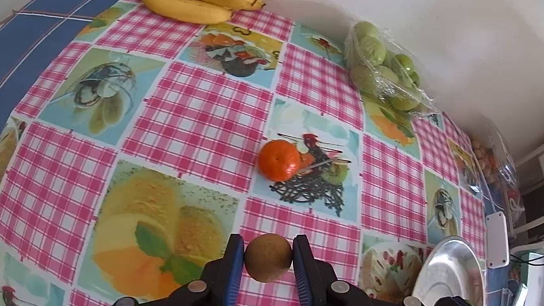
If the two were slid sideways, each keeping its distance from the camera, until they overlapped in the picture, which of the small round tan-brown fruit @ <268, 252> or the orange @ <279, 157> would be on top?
The small round tan-brown fruit
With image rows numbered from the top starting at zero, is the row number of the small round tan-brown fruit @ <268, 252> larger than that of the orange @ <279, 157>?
Yes
